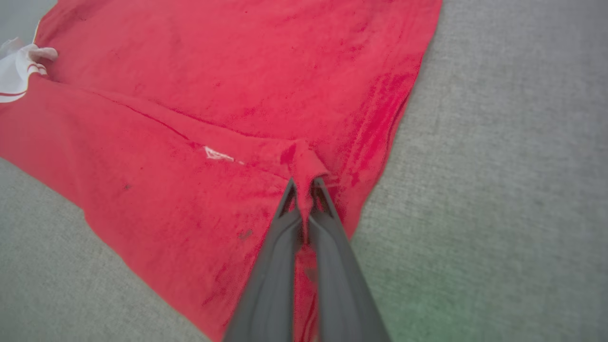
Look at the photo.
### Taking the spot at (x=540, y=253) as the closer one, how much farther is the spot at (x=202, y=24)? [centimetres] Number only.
9.6

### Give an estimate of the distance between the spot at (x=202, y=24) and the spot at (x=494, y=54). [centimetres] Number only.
19.9

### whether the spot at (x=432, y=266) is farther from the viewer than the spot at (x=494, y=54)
No

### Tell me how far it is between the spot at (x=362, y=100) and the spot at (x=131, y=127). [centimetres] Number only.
15.0

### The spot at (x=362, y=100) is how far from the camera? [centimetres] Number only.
12.0

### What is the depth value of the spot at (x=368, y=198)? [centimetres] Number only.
10.6

